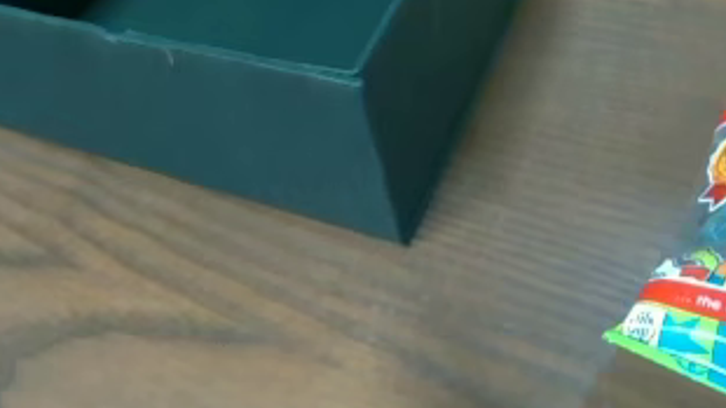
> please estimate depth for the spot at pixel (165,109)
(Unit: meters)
0.240 meters
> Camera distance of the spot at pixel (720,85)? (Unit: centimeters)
26.6 centimeters
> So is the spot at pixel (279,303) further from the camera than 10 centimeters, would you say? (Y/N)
Y
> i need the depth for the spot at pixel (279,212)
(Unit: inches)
10.6 inches
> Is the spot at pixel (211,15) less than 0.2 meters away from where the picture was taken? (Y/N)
N
